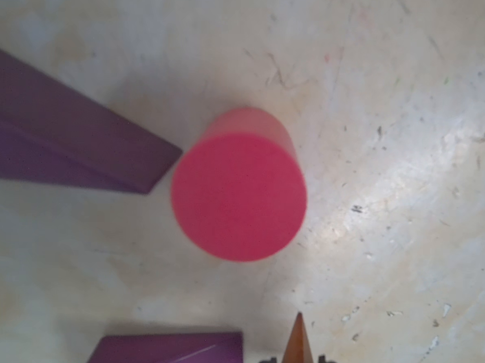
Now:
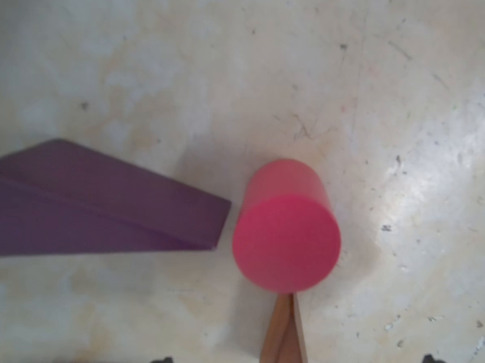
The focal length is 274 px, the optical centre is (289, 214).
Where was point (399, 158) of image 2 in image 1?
[380, 130]
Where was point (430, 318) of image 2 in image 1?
[388, 313]
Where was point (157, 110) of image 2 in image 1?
[93, 11]
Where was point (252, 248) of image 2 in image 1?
[196, 198]
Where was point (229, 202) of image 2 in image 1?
[179, 150]
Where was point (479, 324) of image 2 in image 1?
[435, 324]
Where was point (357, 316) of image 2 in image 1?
[313, 303]
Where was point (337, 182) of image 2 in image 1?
[310, 147]
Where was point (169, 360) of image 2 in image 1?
moved
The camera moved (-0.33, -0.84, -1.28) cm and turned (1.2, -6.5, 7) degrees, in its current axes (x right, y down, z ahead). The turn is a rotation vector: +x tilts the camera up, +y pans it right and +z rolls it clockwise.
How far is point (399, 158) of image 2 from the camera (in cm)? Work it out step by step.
Same point in image 1: (380, 130)
Lens distortion: small, but non-square pixels can throw off triangulation
Depth by eye ~ 9.5 cm
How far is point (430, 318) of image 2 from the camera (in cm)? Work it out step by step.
Same point in image 1: (388, 313)
Lens distortion: small, but non-square pixels can throw off triangulation
Depth by eye ~ 12.9 cm
